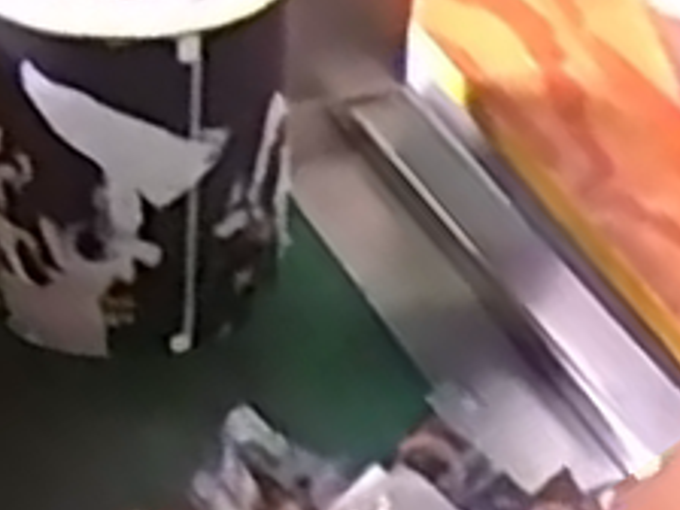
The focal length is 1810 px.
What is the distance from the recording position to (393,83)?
0.803m

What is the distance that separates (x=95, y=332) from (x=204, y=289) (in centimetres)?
4.3

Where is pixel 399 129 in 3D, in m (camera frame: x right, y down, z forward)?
(0.027, -0.058, 0.830)

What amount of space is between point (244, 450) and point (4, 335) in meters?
0.164

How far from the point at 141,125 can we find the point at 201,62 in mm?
30

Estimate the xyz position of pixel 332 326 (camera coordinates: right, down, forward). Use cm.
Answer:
(-0.3, 2.8, 72.1)

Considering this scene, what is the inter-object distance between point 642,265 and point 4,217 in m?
0.244

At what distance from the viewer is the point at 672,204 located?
0.741 m

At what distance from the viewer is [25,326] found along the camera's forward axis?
0.669 metres

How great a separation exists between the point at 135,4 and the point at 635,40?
1.684 feet

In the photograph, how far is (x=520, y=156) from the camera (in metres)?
0.765

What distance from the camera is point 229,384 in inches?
27.32

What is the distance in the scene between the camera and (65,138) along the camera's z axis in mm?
607

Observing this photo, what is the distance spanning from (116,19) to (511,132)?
0.239m

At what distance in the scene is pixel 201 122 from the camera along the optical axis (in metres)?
0.616

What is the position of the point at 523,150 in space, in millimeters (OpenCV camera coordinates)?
(76, -44, 765)

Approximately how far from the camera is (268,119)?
64.9 centimetres

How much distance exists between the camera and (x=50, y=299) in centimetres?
65.6
